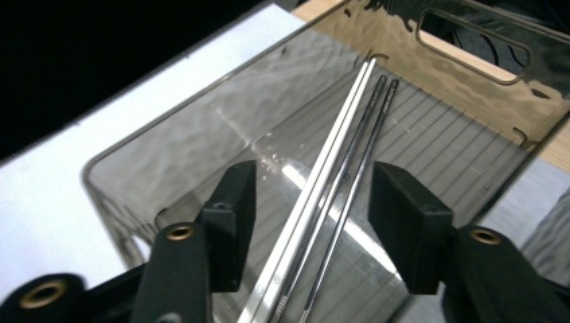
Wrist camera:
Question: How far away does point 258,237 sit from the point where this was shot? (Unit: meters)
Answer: From the viewpoint of this photo, point 258,237 is 0.203 meters away.

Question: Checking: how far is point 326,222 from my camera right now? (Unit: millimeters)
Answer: In camera coordinates, point 326,222 has a depth of 204 millimeters.

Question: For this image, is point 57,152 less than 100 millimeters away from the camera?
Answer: no

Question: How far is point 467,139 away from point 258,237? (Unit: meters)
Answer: As the crow flies, point 467,139 to point 258,237 is 0.177 meters.

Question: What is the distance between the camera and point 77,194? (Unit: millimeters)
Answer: The camera sees point 77,194 at a depth of 237 millimeters.

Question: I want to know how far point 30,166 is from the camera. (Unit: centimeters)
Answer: The depth of point 30,166 is 25.6 centimeters.

